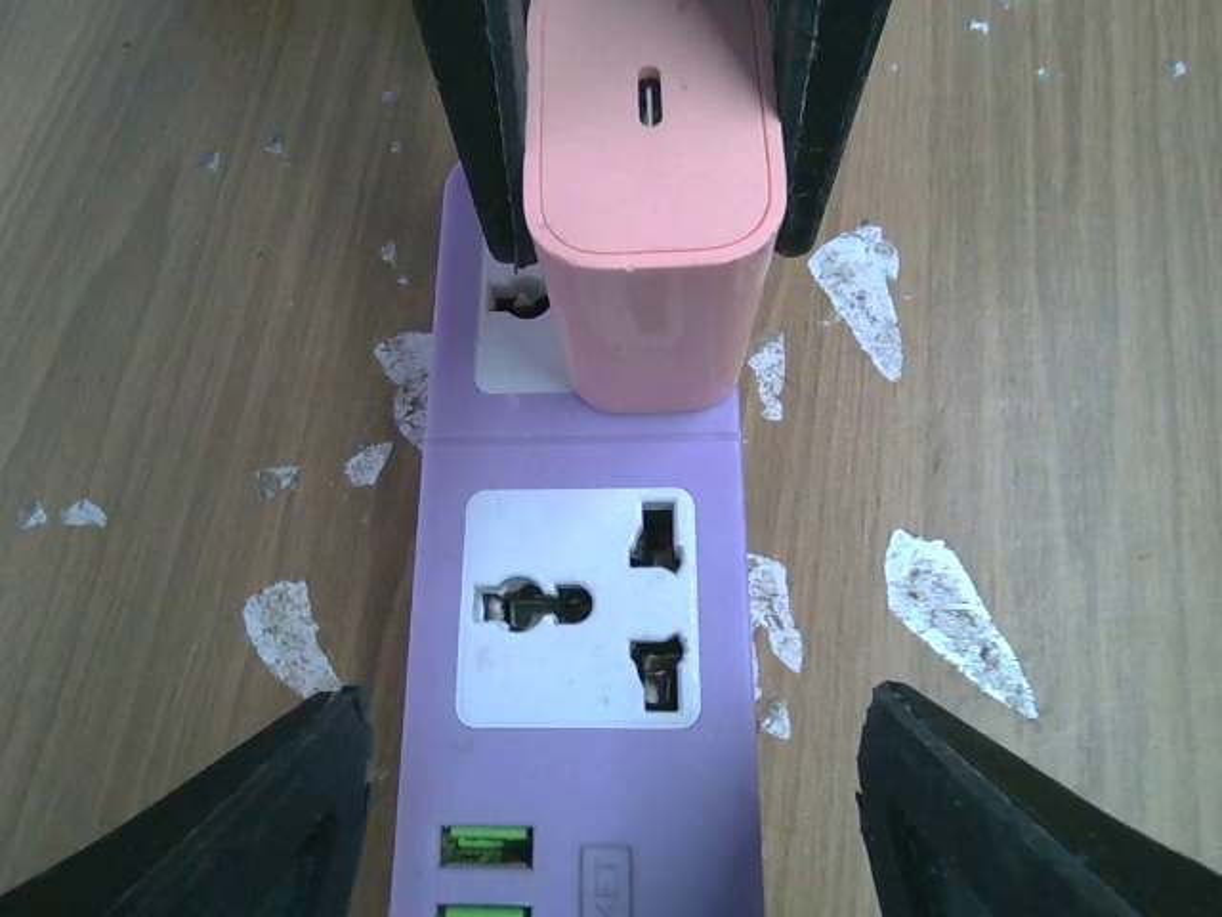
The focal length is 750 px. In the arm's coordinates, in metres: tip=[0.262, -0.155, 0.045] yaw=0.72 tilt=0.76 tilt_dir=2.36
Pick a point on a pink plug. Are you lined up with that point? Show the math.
Pink plug: pixel (650, 211)
Where the gripper would land if lowered straight down: (617, 733)
Gap right in the image ≈ 0.007 m
Gap up in the image ≈ 0.052 m
Image right, in the arm's axes = (cos(yaw), sin(yaw)) = (cos(0.72), sin(0.72)) = (0.752, 0.659)
Image up, in the arm's axes = (-sin(yaw), cos(yaw)) = (-0.659, 0.752)
Move = gap right × image right + gap up × image up = 0.007 × (0.752, 0.659) + 0.052 × (-0.659, 0.752) = (-0.029, 0.044) m
New position = tip + move = (0.262, -0.155) + (-0.029, 0.044) = (0.233, -0.111) m
Length of the move = √((-0.029)² + 0.044²) = 0.053 m
Lined up (within 0.02 m)? 0.053 ≥ 0.02, so no
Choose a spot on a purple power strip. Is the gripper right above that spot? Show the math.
Purple power strip: pixel (583, 488)
Where the gripper would land if lowered straight down: (617, 733)
Gap right in the image ≈ -0.004 m
Gap up in the image ≈ 0.034 m
Image right, in the arm's axes = (cos(yaw), sin(yaw)) = (cos(0.72), sin(0.72)) = (0.752, 0.659)
Image up, in the arm's axes = (-sin(yaw), cos(yaw)) = (-0.659, 0.752)
Move = gap right × image right + gap up × image up = -0.004 × (0.752, 0.659) + 0.034 × (-0.659, 0.752) = (-0.025, 0.023) m
New position = tip + move = (0.262, -0.155) + (-0.025, 0.023) = (0.237, -0.132) m
Length of the move = √((-0.025)² + 0.023²) = 0.034 m
Lined up (within 0.02 m)? 0.034 ≥ 0.02, so no
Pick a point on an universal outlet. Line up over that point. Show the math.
Universal outlet: pixel (577, 608)
Where the gripper would land if lowered straight down: (617, 733)
Gap right in the image ≈ -0.005 m
Gap up in the image ≈ 0.017 m
Image right, in the arm's axes = (cos(yaw), sin(yaw)) = (cos(0.72), sin(0.72)) = (0.752, 0.659)
Image up, in the arm's axes = (-sin(yaw), cos(yaw)) = (-0.659, 0.752)
Move = gap right × image right + gap up × image up = -0.005 × (0.752, 0.659) + 0.017 × (-0.659, 0.752) = (-0.015, 0.009) m
New position = tip + move = (0.262, -0.155) + (-0.015, 0.009) = (0.247, -0.146) m
Length of the move = √((-0.015)² + 0.009²) = 0.017 m
Lined up before the move (within 0.02 m)? 0.017 < 0.02, so yes
